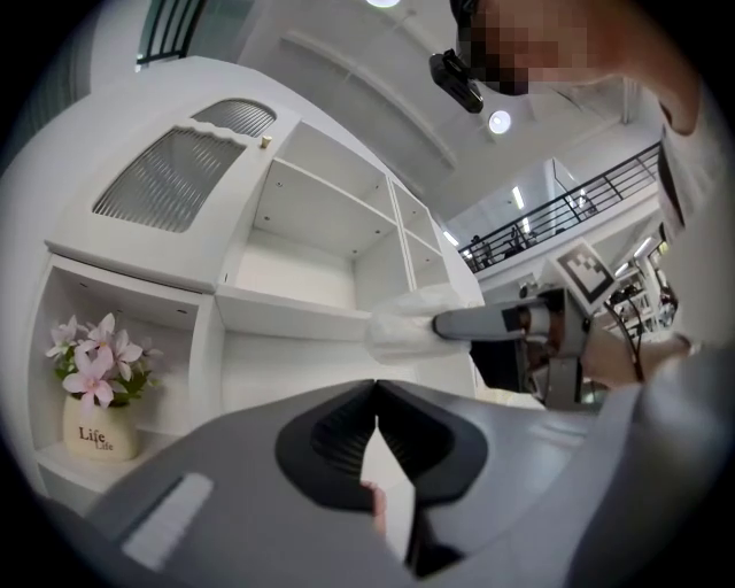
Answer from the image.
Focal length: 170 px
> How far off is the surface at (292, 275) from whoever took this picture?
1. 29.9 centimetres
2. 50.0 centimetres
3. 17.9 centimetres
2.
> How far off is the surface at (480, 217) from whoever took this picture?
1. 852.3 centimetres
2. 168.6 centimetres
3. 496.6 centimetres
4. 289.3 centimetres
3.
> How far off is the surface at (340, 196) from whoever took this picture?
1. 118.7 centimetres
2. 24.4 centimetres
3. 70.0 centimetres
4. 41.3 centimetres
4.
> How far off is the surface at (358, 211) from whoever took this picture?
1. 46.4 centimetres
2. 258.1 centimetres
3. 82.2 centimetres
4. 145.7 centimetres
1.
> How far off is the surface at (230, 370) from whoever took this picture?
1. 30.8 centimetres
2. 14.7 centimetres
1.
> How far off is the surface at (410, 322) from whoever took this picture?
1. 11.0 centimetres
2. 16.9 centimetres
2.
